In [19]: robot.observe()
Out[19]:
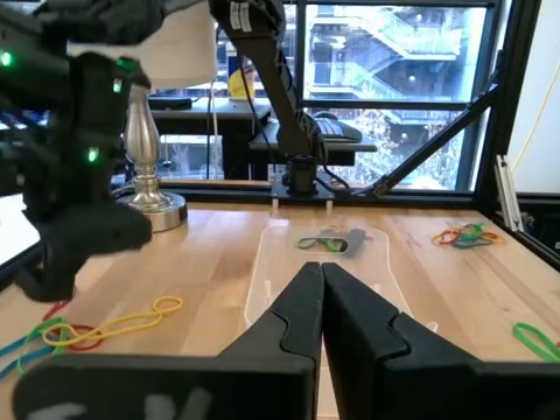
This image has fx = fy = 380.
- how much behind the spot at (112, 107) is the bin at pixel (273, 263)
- 228 mm
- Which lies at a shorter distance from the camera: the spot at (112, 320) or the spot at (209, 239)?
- the spot at (112, 320)
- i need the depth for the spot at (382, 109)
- 2955 mm
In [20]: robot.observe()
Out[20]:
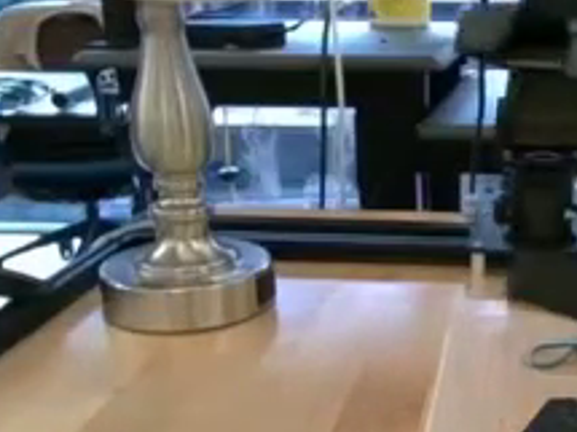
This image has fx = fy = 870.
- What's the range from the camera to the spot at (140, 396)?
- 551 mm
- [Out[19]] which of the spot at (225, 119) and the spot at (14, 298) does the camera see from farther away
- the spot at (225, 119)
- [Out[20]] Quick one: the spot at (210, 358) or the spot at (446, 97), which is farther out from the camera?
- the spot at (446, 97)
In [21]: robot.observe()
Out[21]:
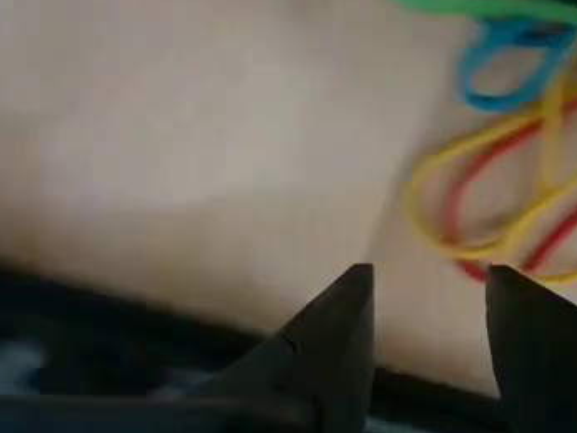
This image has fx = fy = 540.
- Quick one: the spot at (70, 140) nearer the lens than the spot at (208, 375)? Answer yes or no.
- yes
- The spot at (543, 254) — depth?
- 134 mm
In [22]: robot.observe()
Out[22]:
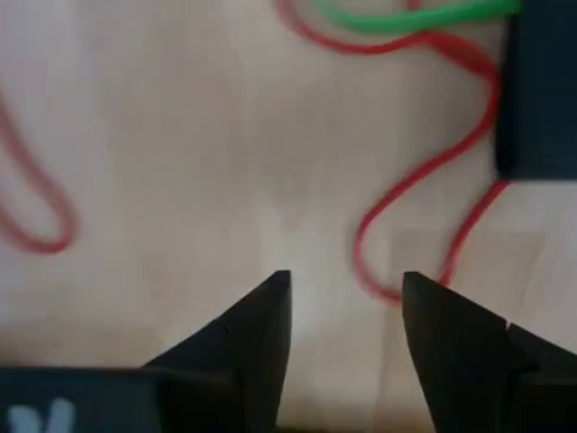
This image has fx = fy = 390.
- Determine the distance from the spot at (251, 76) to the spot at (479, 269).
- 95 mm
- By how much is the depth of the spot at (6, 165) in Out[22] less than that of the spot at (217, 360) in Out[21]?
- 31 mm
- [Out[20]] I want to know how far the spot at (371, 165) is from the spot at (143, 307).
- 539 mm
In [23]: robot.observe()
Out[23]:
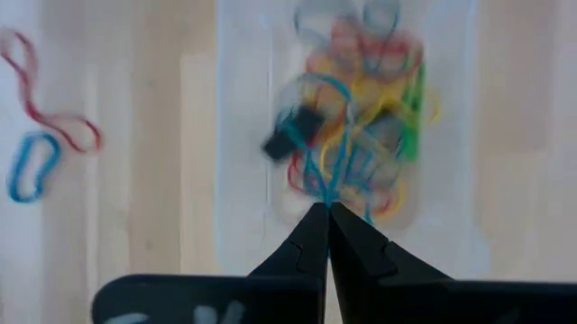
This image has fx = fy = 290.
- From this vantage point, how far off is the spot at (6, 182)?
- 279 mm
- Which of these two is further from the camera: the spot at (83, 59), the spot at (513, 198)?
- the spot at (83, 59)
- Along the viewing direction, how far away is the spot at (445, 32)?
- 213 mm
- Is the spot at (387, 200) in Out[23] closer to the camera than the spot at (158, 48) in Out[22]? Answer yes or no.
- no
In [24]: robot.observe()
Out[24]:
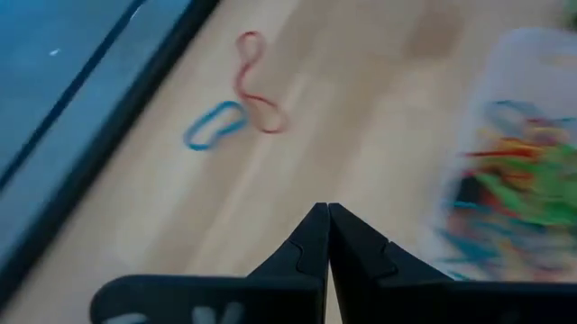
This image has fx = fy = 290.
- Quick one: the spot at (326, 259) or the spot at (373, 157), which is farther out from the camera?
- the spot at (373, 157)
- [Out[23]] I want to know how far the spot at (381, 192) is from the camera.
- 219 mm
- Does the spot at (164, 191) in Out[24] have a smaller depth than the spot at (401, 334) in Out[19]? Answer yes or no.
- no
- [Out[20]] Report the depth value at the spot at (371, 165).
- 1128 mm
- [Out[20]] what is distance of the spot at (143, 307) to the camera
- 648 mm
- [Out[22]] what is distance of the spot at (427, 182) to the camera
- 116 mm
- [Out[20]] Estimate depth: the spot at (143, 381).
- 568 mm
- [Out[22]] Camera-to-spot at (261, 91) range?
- 113 mm
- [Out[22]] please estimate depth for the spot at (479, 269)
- 127 mm
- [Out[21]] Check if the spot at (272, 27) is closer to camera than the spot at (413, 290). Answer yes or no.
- yes
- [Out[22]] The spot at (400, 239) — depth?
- 126 mm
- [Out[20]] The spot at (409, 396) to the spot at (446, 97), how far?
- 701 mm
